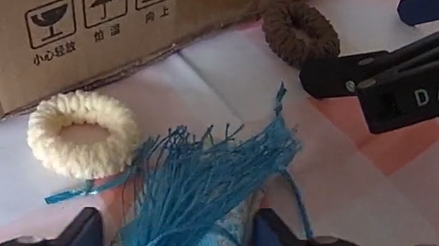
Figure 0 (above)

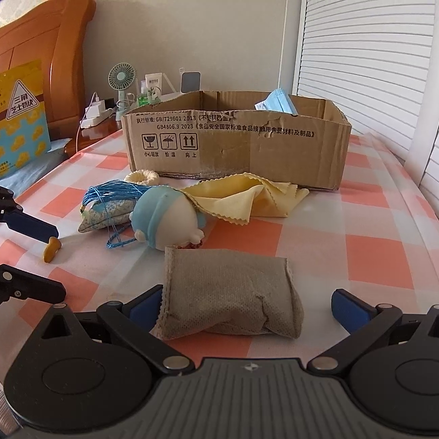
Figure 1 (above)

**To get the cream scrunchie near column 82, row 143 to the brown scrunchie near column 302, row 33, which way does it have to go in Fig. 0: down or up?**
Up.

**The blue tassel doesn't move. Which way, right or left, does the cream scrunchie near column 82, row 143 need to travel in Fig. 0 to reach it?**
Right.

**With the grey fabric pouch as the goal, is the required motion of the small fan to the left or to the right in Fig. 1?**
Right.

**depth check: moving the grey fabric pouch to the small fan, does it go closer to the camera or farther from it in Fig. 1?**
Farther.

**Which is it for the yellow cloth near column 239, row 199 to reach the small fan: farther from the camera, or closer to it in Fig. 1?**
Farther.

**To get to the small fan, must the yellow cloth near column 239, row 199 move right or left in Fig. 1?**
Left.

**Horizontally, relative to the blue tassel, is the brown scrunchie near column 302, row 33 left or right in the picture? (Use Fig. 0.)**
Right.

